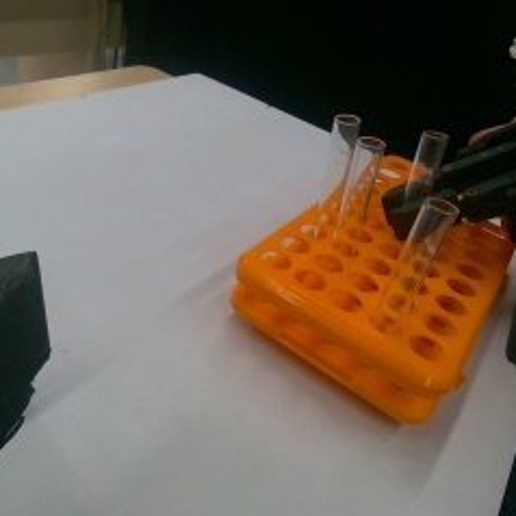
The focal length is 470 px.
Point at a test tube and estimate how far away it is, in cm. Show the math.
Pixel: (436, 217)
Opposite edges: (380, 331), (444, 201)
Apparent span = √((444 − 380)² + (331 − 201)²) = 145 px
Actual span ≈ 7.0 cm
Depth = focal length × actual span ÷ apparent span = 470 × 7.0 ÷ 145 = 22.7 cm
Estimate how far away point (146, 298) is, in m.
0.29
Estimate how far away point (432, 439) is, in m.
0.25
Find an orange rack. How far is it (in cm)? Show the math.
Pixel: (313, 278)
Opposite edges: (258, 244), (476, 335)
Apparent span = √((476 − 258)² + (335 − 244)²) = 236 px
Actual span ≈ 12.6 cm
Depth = focal length × actual span ÷ apparent span = 470 × 12.6 ÷ 236 = 25.1 cm
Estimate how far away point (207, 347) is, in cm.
27.1
